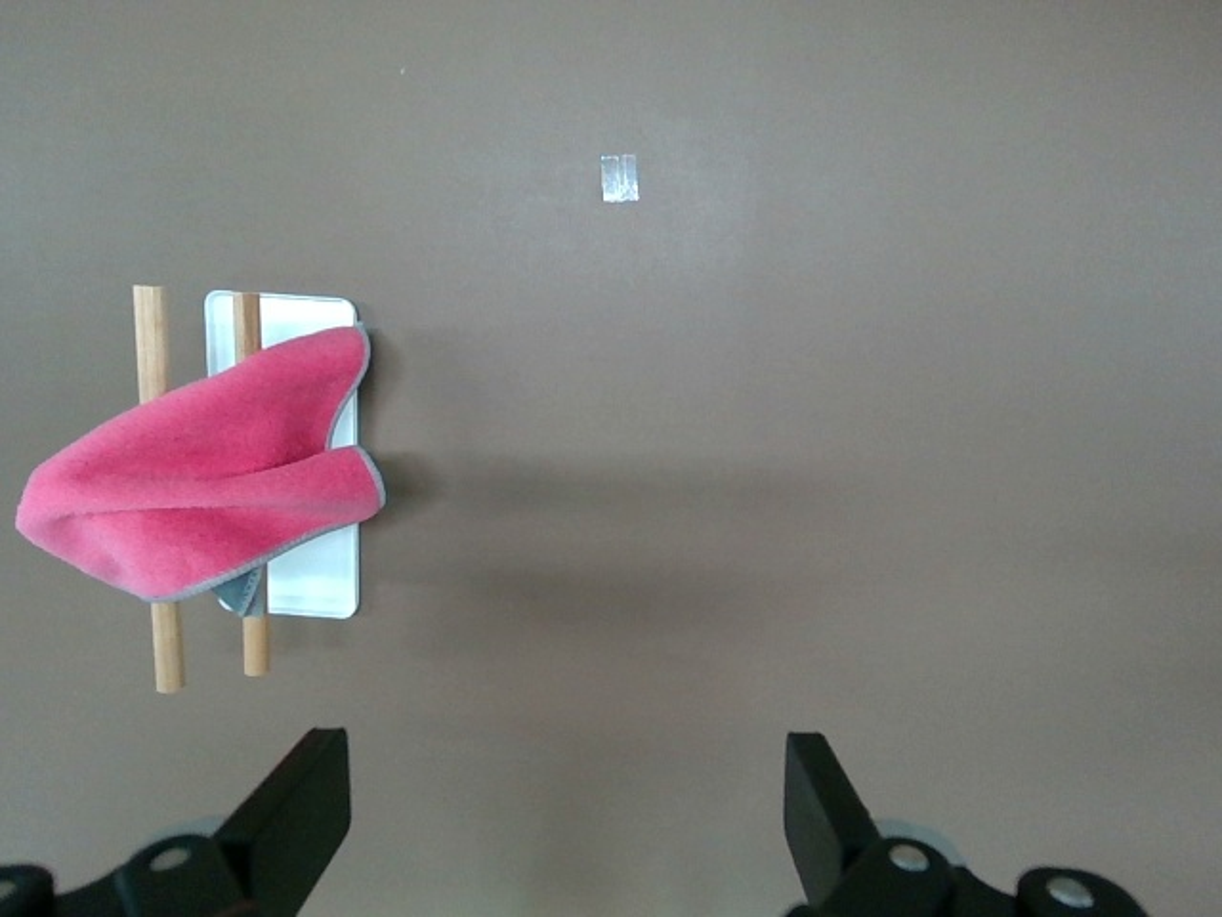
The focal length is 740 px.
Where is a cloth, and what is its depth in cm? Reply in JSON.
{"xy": [172, 501], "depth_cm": 39.5}
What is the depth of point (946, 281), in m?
0.513
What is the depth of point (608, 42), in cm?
48.6
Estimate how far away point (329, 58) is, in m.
0.491
